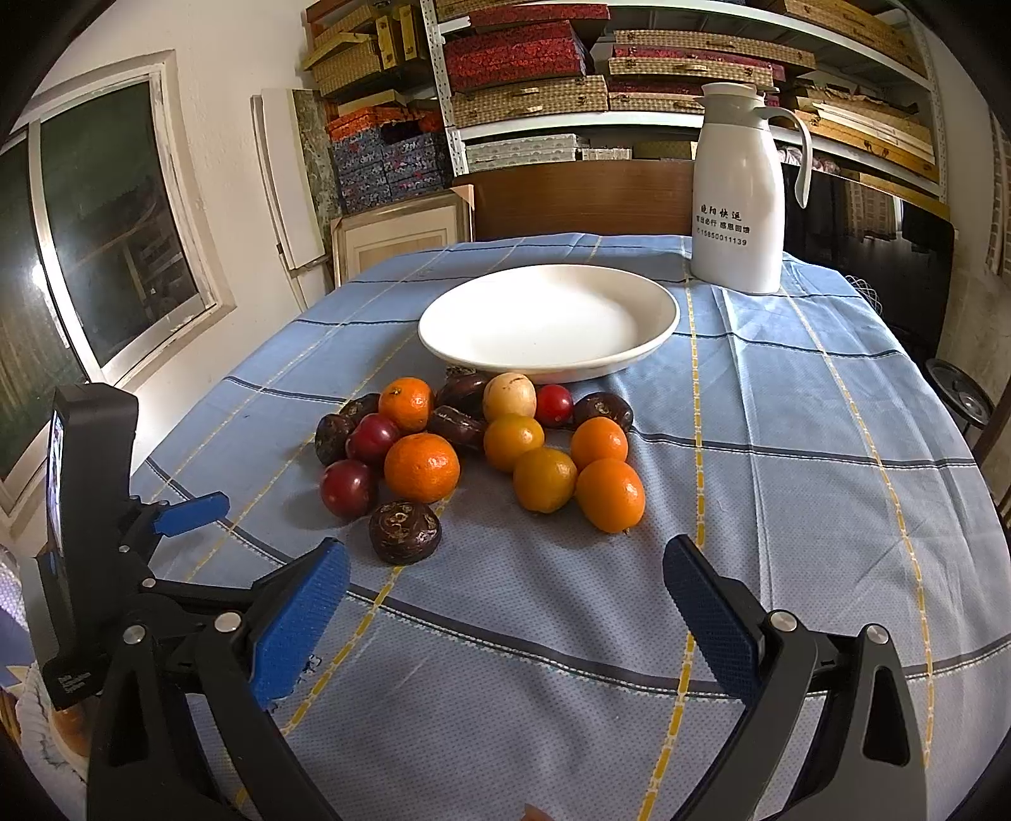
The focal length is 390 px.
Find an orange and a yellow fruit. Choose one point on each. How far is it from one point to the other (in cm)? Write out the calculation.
Orange: at (608, 489), depth ~ 19.5 cm
Yellow fruit: at (545, 472), depth ~ 21.0 cm
Gap in the image plane ~ 3.3 cm
Depth gap = 21.0 - 19.5 = 1.5 cm
Total distance = sqrt(gap in the image plane**2 + depth gap**2) = sqrt(3.3**2 + 1.5**2) = 3.6 cm
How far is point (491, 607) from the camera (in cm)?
17.9
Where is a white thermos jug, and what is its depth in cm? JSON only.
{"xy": [738, 220], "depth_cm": 37.7}
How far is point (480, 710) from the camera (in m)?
0.137
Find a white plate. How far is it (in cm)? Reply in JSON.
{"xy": [553, 323], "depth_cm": 39.7}
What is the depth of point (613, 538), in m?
0.203
